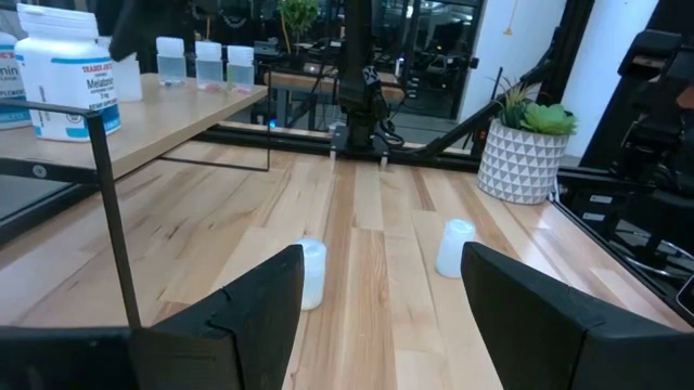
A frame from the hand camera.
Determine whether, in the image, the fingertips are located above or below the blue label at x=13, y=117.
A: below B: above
A
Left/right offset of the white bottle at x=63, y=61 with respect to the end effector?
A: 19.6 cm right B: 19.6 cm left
B
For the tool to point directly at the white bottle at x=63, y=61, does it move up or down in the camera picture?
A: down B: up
B
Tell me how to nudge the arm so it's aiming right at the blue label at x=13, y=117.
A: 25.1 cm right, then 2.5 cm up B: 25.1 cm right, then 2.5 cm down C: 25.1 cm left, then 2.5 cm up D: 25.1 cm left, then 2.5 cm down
C
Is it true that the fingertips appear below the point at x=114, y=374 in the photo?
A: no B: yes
A
